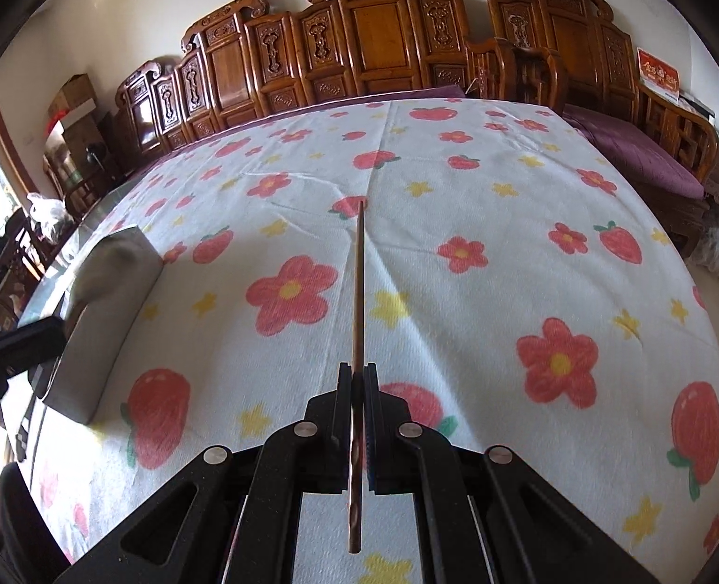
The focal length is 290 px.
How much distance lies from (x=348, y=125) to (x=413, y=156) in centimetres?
17.8

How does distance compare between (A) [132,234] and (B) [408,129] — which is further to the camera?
(B) [408,129]

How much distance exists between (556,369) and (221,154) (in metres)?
0.60

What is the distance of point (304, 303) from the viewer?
189 mm

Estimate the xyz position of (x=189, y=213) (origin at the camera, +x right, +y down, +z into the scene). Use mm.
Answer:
(-226, -107, 329)

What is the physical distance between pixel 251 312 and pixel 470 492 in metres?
0.18

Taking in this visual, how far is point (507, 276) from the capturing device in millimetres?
172

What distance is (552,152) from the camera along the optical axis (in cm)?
27.1

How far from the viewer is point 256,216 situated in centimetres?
27.5

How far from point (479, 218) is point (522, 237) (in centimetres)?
3.8

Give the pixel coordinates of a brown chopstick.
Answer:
[358,285]

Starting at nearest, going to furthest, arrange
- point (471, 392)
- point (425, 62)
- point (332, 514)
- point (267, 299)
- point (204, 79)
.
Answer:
point (332, 514) < point (471, 392) < point (267, 299) < point (425, 62) < point (204, 79)

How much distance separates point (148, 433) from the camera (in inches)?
5.67

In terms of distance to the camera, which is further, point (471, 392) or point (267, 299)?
point (267, 299)

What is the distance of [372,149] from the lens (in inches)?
12.80

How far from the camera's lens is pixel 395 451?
0.235ft

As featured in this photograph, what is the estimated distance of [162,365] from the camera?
179mm

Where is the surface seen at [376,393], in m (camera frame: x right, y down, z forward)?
(0.006, 0.035, 0.096)
